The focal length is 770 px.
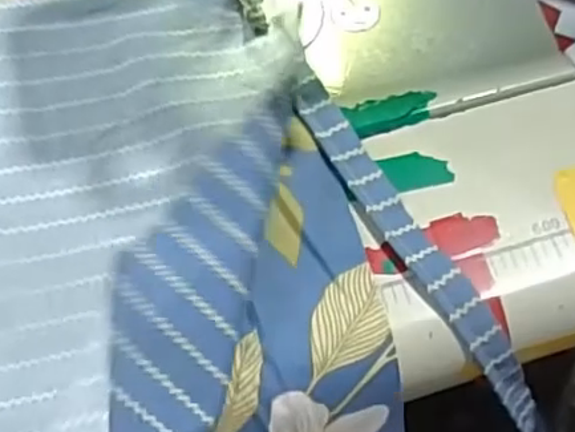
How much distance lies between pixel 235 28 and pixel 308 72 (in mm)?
47

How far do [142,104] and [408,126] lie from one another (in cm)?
12.4

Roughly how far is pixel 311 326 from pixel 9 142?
6.53 inches

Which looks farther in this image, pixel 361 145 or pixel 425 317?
pixel 361 145

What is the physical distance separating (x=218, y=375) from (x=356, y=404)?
59 millimetres

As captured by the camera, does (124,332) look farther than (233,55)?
No

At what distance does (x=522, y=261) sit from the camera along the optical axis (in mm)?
323

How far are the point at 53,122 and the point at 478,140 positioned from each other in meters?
0.198

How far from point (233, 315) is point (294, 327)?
26mm

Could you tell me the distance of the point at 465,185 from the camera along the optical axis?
0.343m

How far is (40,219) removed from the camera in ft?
1.165

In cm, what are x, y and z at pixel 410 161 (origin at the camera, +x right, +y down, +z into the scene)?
(5.7, -2.5, 35.2)

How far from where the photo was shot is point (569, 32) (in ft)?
1.236

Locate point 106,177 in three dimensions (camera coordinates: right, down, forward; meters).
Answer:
(-0.079, -0.017, 0.362)

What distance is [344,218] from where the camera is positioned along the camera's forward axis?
34.0 centimetres

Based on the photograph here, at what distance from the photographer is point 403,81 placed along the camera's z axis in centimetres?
37.4

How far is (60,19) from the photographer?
40.4 centimetres

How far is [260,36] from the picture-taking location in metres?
0.391

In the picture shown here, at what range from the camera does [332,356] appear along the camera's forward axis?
313 millimetres

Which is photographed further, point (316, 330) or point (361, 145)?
point (361, 145)

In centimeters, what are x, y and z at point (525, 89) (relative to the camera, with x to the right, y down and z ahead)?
(11.5, -6.1, 36.5)
